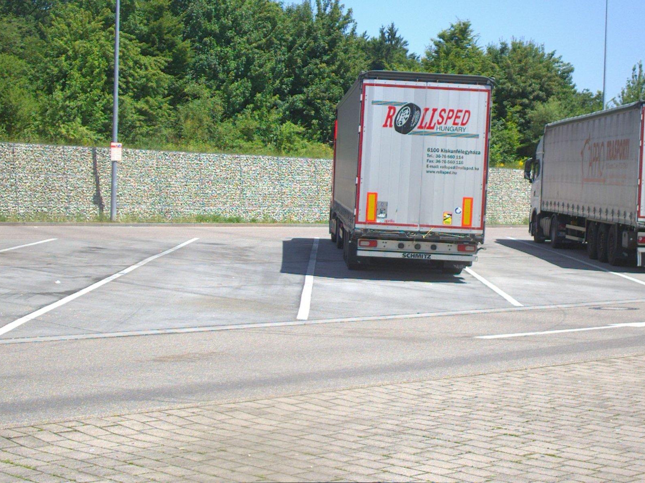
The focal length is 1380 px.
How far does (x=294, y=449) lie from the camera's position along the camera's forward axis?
8.04 meters

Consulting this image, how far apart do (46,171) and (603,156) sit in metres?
19.2

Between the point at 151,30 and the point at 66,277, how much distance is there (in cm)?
3203

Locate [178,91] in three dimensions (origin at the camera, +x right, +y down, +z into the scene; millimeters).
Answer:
(-5643, -5847, 54135)

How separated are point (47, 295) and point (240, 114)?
36787 mm

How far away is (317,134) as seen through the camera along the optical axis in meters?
59.6

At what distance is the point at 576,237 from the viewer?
42624 millimetres

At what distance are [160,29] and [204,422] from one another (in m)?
47.4

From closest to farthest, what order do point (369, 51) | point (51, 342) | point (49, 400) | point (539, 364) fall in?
point (49, 400)
point (539, 364)
point (51, 342)
point (369, 51)

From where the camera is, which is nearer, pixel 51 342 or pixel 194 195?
pixel 51 342

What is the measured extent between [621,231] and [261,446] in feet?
93.6

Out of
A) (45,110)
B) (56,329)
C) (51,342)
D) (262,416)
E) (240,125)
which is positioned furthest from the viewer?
(240,125)

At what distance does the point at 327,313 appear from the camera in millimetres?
20064

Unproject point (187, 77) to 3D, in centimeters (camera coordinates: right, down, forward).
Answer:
(-538, -649, 5494)

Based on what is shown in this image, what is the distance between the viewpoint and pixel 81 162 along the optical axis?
4779cm

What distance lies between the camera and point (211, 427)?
8697mm

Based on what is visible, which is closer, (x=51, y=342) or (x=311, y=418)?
(x=311, y=418)

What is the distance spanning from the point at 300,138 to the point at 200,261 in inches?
1142

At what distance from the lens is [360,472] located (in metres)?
7.43

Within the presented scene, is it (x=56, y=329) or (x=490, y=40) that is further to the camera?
(x=490, y=40)

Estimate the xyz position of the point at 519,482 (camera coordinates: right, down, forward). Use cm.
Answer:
(104, 127, 734)

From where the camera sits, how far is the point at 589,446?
844cm

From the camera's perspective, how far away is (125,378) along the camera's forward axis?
12.0 metres
